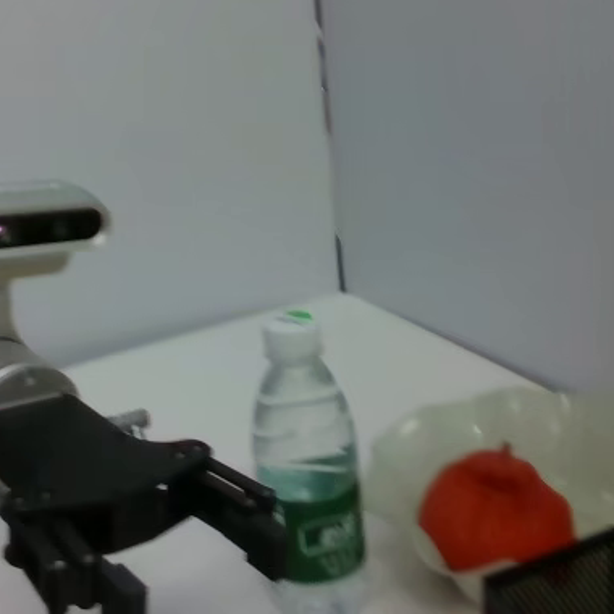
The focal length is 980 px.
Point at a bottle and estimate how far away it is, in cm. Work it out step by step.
Position in the image: (304, 453)
Endpoints: (255, 469), (355, 459)
Size in the image = sqrt((355 - 255)**2 + (469 - 459)**2) = 100 px
Real size ~ 5.6 cm
Depth = focal length * real size / size in the image = 980 * 5.6 / 100 = 54.9 cm
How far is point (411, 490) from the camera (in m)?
0.634
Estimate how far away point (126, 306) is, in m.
0.994
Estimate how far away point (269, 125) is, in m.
1.010
